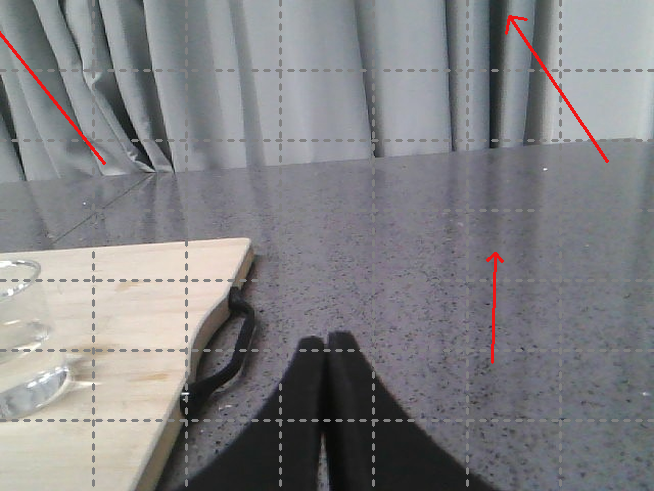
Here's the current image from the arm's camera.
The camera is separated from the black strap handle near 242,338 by 28.3 cm.
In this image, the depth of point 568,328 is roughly 28.7 cm.
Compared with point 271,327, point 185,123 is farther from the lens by 39.2 cm.
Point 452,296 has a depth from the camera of 33.0 cm.
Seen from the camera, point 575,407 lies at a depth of 22.8 cm.
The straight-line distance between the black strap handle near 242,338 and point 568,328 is 18.5 cm.
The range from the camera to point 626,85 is 65.1 cm.
